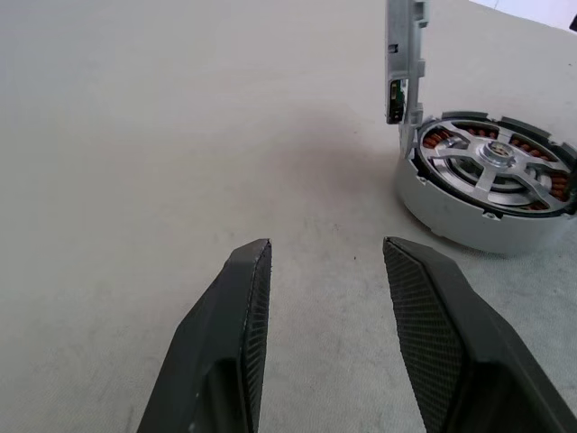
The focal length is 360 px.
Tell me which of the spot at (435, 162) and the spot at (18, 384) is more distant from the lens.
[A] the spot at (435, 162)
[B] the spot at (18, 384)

[A]

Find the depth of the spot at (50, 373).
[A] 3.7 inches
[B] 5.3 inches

[B]

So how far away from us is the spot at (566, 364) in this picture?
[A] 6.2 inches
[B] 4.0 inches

[A]

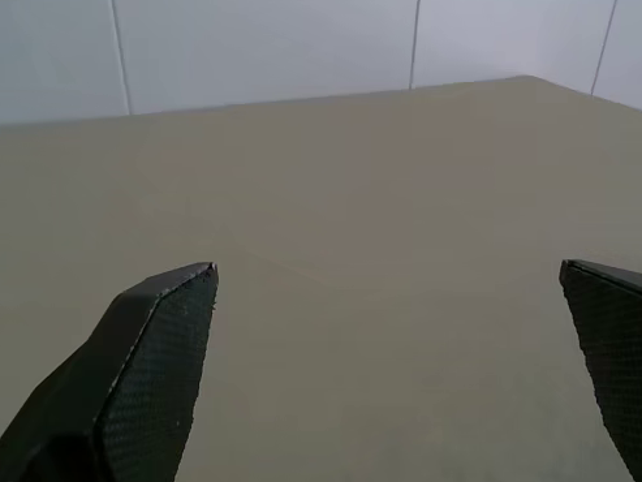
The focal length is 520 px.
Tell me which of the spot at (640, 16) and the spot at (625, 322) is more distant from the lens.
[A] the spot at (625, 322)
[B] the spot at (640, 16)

[B]

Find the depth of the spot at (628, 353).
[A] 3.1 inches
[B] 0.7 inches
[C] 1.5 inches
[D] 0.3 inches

[A]

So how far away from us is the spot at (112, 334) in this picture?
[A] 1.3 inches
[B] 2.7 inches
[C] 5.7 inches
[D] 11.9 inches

[B]

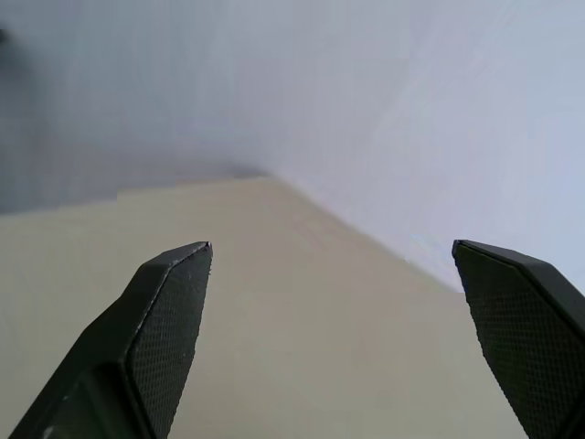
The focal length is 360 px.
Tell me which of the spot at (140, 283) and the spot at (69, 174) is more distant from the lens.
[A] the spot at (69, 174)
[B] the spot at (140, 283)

[A]

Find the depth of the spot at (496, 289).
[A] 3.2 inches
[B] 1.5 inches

[A]

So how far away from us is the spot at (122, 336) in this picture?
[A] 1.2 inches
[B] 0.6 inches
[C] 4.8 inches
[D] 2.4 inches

[D]

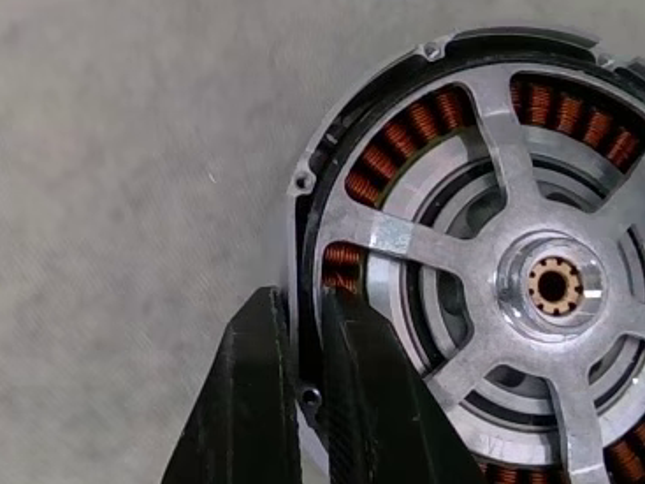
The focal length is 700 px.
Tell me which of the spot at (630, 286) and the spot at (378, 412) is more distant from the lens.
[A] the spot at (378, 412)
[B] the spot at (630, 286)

[B]

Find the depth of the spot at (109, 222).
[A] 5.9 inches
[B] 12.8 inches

[A]

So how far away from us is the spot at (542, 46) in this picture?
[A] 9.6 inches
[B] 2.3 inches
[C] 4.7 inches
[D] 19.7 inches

[C]

